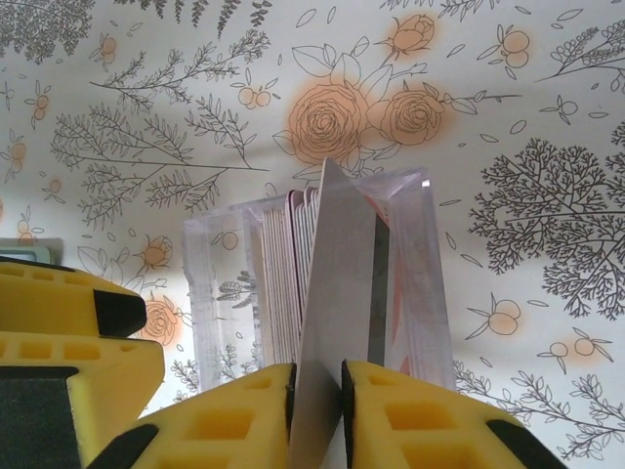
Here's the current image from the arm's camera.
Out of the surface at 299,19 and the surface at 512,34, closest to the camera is the surface at 512,34.
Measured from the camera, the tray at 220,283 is eight inches away.
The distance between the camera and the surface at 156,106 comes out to nine inches.
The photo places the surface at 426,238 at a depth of seven inches.
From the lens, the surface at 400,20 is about seven inches away.
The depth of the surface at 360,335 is five inches.
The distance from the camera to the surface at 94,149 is nine inches.
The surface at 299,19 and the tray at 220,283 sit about six inches from each other.
